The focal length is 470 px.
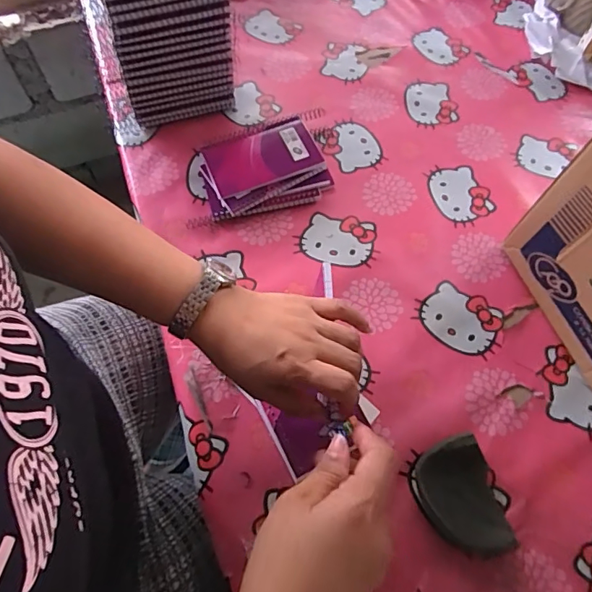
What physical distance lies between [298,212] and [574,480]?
0.382m

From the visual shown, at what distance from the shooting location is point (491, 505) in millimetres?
435

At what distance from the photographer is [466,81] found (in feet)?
2.129

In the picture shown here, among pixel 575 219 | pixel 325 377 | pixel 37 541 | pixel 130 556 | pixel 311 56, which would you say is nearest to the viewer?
pixel 37 541

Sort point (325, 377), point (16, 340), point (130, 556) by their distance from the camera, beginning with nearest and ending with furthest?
1. point (16, 340)
2. point (325, 377)
3. point (130, 556)

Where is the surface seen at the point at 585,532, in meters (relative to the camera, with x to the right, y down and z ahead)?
(0.255, 0.203, 0.443)

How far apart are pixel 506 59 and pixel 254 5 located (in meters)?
0.398

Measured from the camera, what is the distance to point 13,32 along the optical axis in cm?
93.3

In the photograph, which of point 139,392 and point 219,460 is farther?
point 139,392

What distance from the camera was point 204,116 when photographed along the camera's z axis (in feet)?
1.979

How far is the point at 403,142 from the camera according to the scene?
0.608 meters

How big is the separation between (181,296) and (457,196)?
38.2 cm

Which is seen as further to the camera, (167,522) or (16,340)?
(167,522)

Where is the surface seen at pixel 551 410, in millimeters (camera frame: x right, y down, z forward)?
(254, 109, 485)

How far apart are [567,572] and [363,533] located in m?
0.262

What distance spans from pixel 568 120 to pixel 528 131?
6.5cm

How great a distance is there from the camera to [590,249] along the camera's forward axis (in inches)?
17.13

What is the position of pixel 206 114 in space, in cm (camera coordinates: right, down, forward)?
(-11.9, -24.4, 60.3)

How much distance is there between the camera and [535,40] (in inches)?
25.90

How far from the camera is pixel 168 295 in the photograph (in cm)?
36.4

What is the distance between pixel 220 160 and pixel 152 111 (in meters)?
0.119

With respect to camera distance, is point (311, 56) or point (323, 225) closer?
point (323, 225)

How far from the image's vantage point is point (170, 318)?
0.370 m
